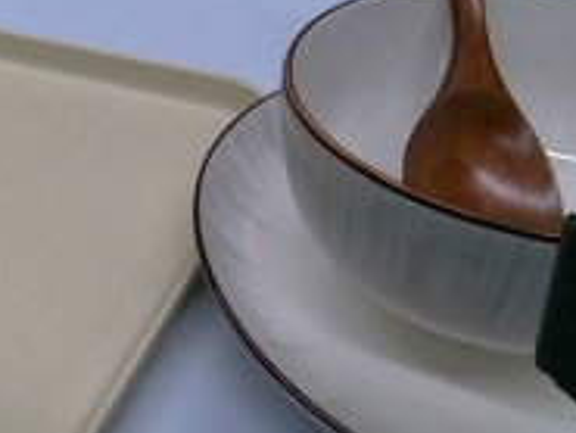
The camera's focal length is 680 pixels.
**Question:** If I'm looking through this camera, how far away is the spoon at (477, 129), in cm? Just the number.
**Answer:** 19.4

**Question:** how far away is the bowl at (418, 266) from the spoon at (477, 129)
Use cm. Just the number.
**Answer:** 6.7

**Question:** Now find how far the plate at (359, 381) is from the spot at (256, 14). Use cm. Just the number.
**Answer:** 23.6

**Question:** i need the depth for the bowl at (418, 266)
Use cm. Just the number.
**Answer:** 14.0

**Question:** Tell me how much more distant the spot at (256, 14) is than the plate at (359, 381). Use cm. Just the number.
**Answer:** 18.2

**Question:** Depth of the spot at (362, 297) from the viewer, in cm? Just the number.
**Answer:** 20.3

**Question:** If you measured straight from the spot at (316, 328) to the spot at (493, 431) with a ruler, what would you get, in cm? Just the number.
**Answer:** 4.8

